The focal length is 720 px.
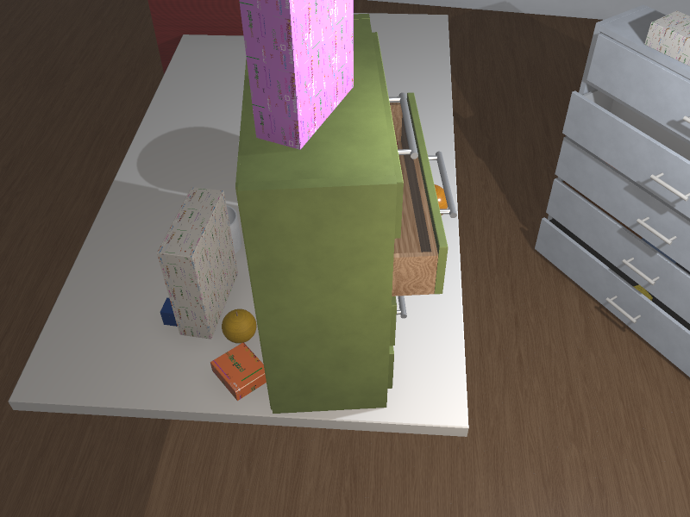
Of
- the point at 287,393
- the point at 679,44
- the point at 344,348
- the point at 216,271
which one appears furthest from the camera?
the point at 679,44

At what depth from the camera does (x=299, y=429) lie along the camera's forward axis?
2037mm

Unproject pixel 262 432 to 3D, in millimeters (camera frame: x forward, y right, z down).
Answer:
(2033, -232, 490)

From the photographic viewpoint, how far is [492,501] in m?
1.877

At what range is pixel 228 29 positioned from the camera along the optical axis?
210.0cm

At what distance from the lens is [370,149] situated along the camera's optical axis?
91.5 cm

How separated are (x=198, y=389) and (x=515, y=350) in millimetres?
1254

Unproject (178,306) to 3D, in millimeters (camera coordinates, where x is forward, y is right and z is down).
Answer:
(1263, -291, 84)

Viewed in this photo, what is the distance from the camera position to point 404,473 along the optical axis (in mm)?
1937

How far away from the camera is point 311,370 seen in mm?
1122

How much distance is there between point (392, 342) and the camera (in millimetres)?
1124

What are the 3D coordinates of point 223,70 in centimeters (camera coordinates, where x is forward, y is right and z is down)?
(197.7, -33.2, -51.7)

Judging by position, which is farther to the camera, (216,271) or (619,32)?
(619,32)

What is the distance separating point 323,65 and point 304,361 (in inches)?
17.66

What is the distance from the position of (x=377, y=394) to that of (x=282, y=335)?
0.713 feet

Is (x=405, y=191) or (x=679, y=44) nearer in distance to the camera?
(x=405, y=191)

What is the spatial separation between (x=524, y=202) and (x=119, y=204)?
162.7cm

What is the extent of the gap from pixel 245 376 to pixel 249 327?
0.313 ft

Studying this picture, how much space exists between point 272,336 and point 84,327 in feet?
1.552

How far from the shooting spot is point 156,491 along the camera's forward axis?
1912mm

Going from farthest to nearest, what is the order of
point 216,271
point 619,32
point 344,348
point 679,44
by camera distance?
point 619,32 → point 679,44 → point 216,271 → point 344,348

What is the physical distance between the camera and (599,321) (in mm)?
2297
